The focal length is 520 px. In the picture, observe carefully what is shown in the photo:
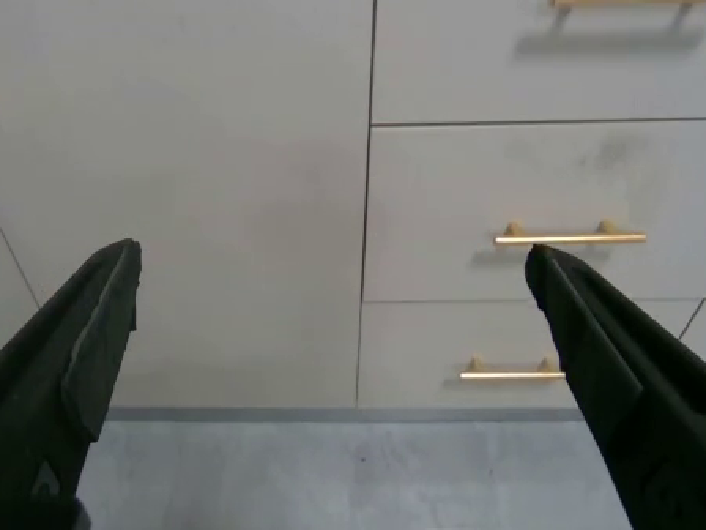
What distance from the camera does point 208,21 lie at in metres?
0.395

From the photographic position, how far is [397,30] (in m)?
0.410

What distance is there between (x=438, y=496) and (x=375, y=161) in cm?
48.6

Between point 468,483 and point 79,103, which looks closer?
point 79,103

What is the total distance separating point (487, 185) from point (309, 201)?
0.168m

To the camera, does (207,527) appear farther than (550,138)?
Yes

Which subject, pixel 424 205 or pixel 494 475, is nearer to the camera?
pixel 424 205

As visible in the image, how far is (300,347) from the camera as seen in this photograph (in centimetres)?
63.9

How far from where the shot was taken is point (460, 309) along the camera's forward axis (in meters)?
0.606

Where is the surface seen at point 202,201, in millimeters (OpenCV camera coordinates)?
(-148, -62, 499)

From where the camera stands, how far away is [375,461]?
0.748 m

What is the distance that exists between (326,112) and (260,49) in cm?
7.5

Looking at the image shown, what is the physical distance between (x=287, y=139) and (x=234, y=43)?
0.302 feet

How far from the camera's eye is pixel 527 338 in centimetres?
64.6

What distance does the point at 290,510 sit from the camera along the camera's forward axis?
70.2 cm

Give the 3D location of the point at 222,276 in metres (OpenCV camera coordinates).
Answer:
(-0.143, 0.013, 0.561)

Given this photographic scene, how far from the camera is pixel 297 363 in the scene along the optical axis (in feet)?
2.165

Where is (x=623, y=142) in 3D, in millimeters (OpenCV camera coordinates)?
(239, -108, 490)

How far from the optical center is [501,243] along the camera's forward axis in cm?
52.2

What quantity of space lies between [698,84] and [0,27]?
57.0 cm

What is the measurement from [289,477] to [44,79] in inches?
22.94
